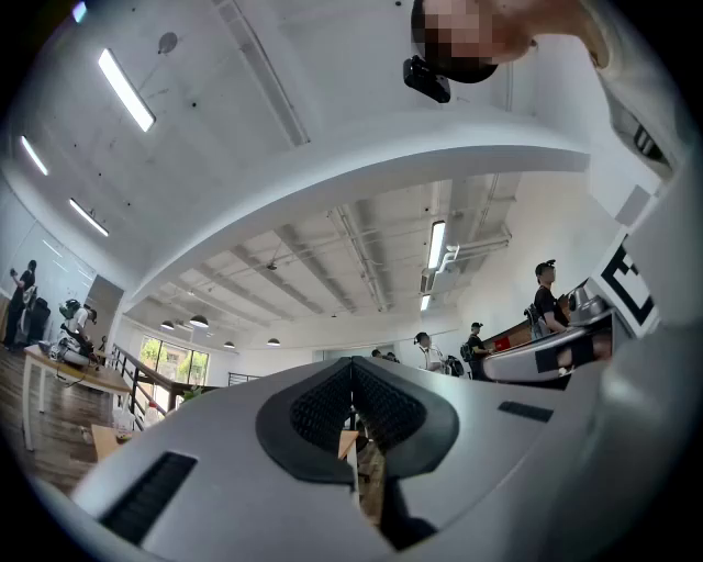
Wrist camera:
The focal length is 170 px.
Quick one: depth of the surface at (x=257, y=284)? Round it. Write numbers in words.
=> five hundred centimetres
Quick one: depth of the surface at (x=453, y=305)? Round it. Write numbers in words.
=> six hundred nineteen centimetres
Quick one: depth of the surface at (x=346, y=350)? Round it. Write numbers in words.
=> six hundred forty-eight centimetres
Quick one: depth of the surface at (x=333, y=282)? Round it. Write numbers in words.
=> five hundred three centimetres
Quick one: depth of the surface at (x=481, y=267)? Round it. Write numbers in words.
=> three hundred eighty-seven centimetres
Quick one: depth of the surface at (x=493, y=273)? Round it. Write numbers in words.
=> three hundred thirty-six centimetres
